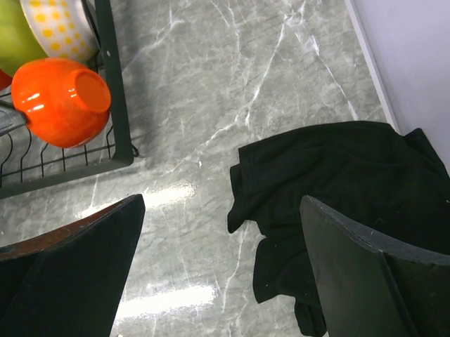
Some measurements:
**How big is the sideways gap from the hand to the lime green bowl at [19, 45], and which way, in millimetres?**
left: 273 mm

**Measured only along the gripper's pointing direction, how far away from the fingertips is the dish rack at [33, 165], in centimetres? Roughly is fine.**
20 cm

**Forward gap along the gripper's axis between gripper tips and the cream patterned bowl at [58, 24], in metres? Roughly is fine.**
0.27 m

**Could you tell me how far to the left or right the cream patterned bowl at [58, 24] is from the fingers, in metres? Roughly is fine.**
left: 0.21 m

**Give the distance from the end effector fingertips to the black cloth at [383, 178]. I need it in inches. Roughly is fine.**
10 in

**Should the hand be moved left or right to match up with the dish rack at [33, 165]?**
left

